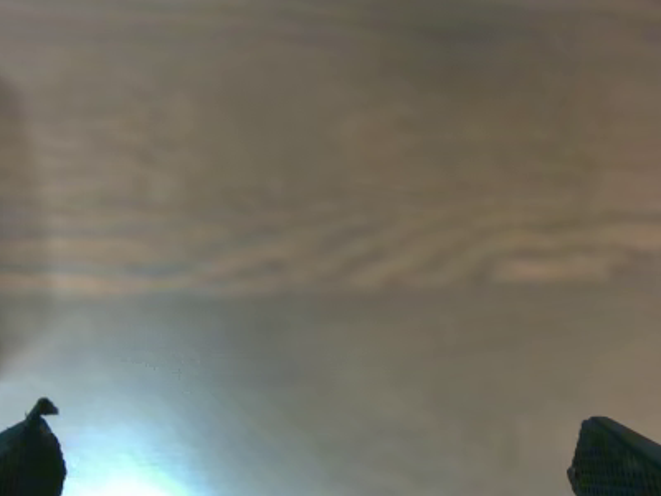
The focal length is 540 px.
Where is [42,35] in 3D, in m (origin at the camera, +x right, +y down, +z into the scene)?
(-0.215, -0.158, 0.395)

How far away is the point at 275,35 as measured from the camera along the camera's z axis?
0.41m

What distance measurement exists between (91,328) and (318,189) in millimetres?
195

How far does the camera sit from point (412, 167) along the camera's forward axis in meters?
0.42

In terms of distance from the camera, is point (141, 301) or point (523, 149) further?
point (523, 149)

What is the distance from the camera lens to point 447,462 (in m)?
0.40

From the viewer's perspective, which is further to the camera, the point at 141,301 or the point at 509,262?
the point at 509,262

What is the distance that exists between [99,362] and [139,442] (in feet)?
0.21

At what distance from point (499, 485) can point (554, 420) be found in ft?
0.21

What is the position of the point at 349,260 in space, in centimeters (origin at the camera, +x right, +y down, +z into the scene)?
(1.4, 1.0, 40.6)

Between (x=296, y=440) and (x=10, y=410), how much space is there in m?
0.21

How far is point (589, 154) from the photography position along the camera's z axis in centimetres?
43.4

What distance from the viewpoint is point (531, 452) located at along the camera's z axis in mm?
409

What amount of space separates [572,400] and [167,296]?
1.046 ft

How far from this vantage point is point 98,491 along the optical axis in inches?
14.67

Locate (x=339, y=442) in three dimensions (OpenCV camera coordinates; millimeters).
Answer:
(7, 144, 394)

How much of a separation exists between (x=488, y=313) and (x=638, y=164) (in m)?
0.17

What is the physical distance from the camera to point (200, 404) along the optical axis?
385 millimetres

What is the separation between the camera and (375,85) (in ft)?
1.38

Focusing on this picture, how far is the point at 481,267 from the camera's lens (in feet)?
1.37

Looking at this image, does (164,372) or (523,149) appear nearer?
(164,372)
